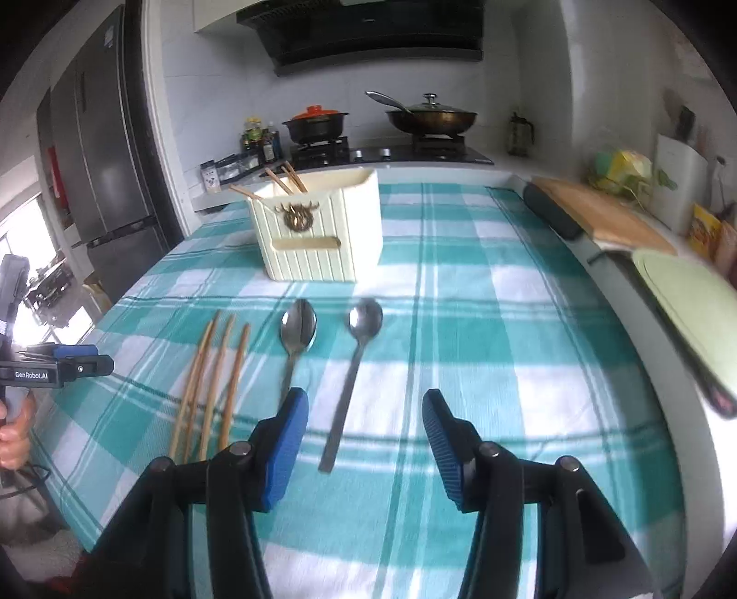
What's the distance from my viewpoint to the cream utensil holder at (x=318, y=231), in cm?
33.0 centimeters
Say how far the cream utensil holder at (x=318, y=231) is from the stove at (x=391, y=155). Use cm.
66.8 centimeters
If you measured from the camera, would the stove at (x=391, y=155) or the surface at (x=439, y=357) be closer?
The surface at (x=439, y=357)
Of the surface at (x=349, y=82) and the surface at (x=353, y=172), which has the smaller depth?
The surface at (x=353, y=172)
